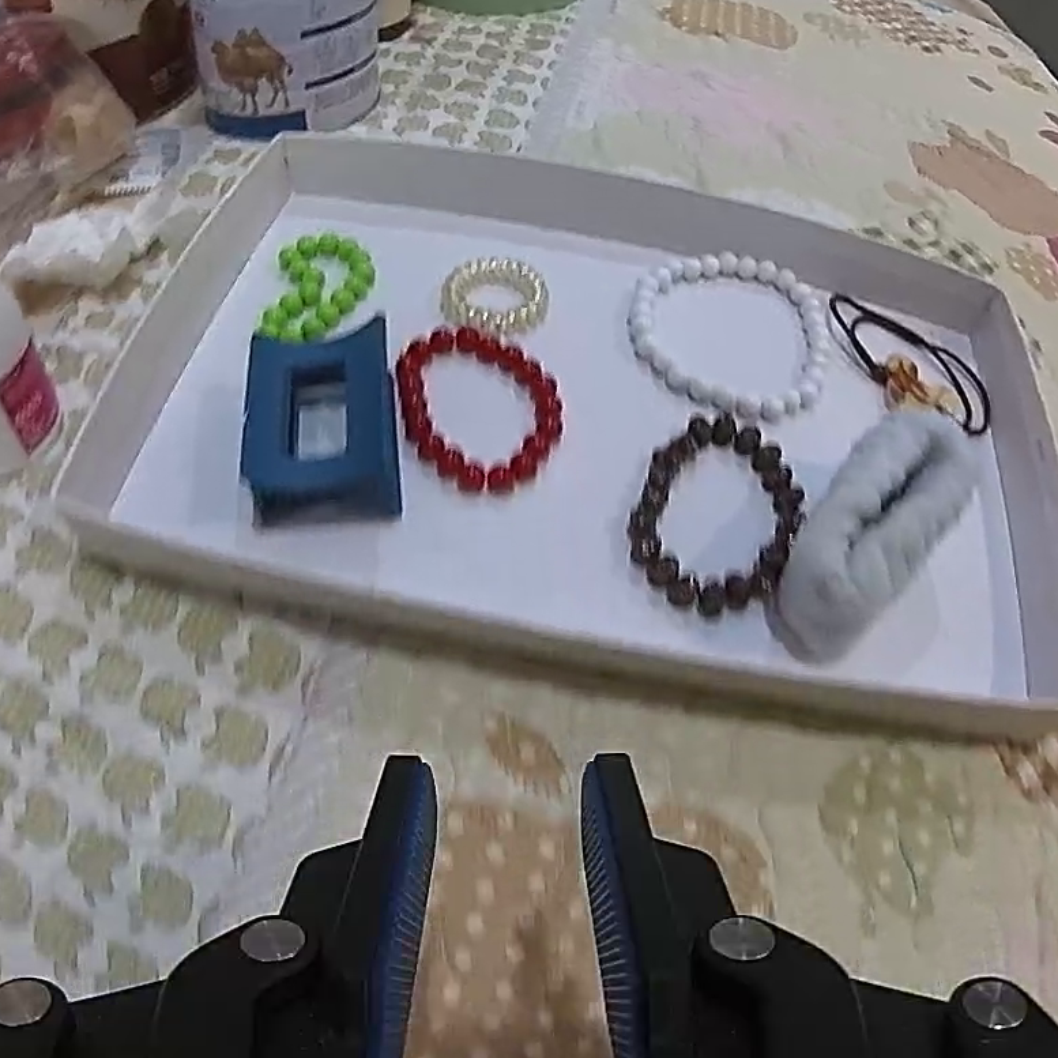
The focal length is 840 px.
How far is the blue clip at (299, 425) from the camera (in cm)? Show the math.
Actual size: about 4.8 cm
Edges: (243, 430), (394, 417)
Size in the image = sqrt((394 - 243)^2 + (430 - 417)^2) = 152 px
Depth = focal length * actual size / size in the image = 840 * 4.8 / 152 = 26.5 cm
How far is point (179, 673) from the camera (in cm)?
24.0
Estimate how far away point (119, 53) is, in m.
0.35
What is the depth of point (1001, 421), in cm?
30.9
